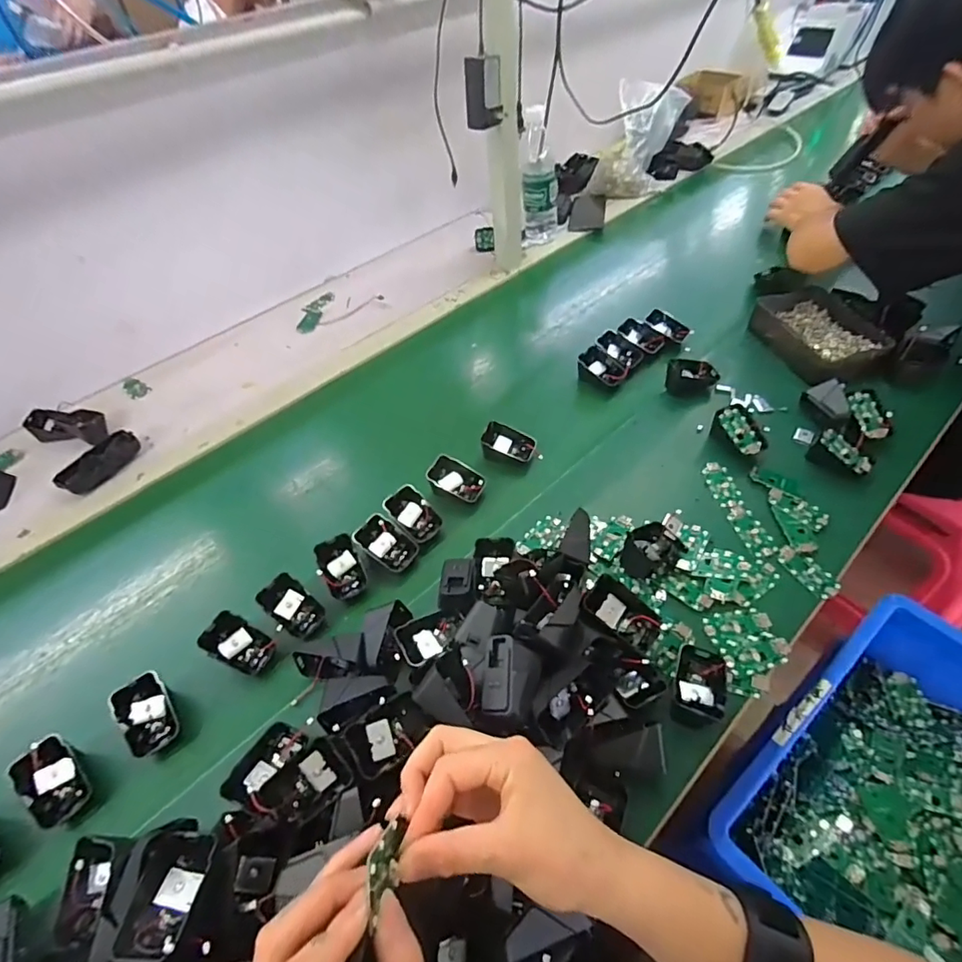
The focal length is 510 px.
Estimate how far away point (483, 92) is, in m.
0.730
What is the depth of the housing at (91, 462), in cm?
71.7
